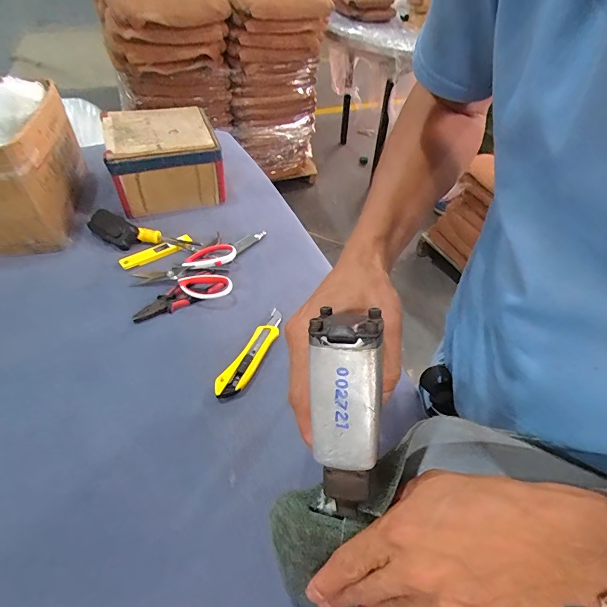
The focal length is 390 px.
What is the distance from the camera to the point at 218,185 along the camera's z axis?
81.9 cm

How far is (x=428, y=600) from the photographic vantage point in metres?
0.22

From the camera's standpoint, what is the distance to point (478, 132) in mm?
369

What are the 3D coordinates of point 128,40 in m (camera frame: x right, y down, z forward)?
(-0.643, -0.967, 1.422)

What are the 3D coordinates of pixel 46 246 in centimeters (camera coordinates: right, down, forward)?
(-47.1, -10.3, 70.7)

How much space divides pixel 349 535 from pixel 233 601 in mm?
225

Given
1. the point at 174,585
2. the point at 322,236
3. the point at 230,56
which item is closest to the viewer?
the point at 174,585

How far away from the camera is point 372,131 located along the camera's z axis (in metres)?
2.53

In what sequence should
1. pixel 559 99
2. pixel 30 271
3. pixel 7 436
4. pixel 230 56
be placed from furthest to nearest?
1. pixel 230 56
2. pixel 30 271
3. pixel 7 436
4. pixel 559 99

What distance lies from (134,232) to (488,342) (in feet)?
2.10

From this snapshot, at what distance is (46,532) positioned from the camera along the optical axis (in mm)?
403

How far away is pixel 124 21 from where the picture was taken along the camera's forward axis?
53.13 inches

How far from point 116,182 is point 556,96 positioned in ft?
2.37

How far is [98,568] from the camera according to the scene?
388 mm

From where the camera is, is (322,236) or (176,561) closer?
(176,561)

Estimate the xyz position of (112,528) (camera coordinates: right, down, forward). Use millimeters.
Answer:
(-203, 240, 412)

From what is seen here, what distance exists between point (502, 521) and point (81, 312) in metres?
0.64

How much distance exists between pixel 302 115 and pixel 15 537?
2.00m

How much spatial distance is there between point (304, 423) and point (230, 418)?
27.1cm

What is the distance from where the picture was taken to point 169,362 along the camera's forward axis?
0.58 meters

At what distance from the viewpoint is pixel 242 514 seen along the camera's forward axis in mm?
436

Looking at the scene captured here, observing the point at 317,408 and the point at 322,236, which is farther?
the point at 322,236

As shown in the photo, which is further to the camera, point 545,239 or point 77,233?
point 77,233
